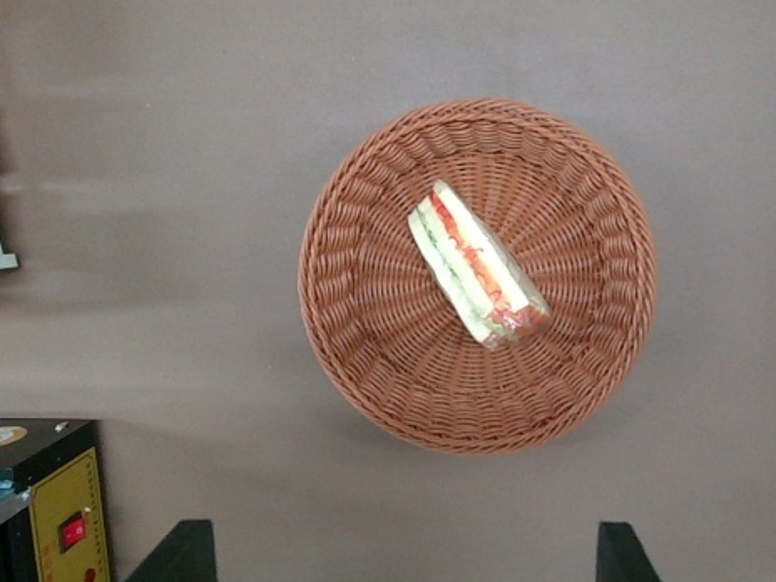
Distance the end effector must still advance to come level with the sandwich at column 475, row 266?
Close to 32.8 centimetres.
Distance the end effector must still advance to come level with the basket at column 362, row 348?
Close to 41.4 centimetres.
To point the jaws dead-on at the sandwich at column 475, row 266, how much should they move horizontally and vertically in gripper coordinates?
Go 2.6 centimetres right and 4.0 centimetres up.
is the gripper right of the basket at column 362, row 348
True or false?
true
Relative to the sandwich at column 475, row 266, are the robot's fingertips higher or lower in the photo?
The robot's fingertips are lower in the photo.
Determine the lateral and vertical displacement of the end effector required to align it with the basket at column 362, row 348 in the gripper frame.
Go 7.2 centimetres left and 3.9 centimetres down.
